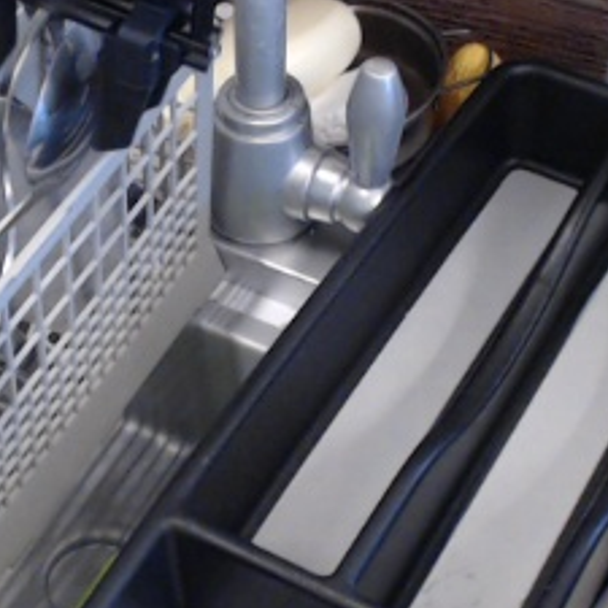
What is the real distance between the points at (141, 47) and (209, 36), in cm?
2.0
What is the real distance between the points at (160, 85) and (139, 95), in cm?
2.9
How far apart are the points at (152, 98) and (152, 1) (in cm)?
5.1
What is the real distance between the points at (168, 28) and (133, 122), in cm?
3.3
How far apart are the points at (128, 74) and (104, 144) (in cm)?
3.5
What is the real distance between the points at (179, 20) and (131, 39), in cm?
1.7
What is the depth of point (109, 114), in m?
0.47
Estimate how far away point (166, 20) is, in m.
0.45
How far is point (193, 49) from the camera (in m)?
0.45
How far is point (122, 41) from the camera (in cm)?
44.6
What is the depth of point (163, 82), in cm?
48.6
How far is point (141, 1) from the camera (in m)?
0.45
